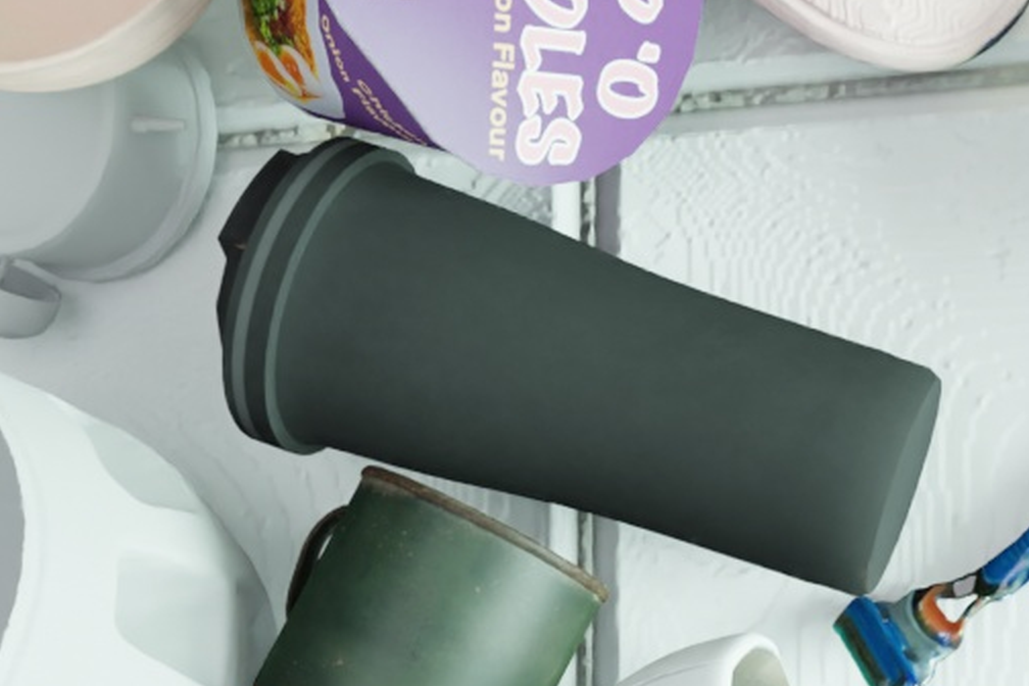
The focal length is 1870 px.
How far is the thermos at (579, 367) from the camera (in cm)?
59.3
